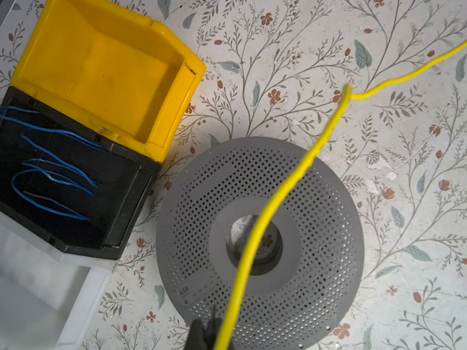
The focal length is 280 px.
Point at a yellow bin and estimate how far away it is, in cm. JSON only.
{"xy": [105, 65], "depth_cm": 37.4}
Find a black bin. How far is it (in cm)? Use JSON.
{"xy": [121, 170], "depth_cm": 36.5}
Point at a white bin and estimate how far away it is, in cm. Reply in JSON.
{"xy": [25, 292], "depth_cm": 37.7}
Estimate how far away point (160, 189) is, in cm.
35.9
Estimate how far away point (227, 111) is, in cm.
34.9
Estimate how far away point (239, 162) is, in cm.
27.8
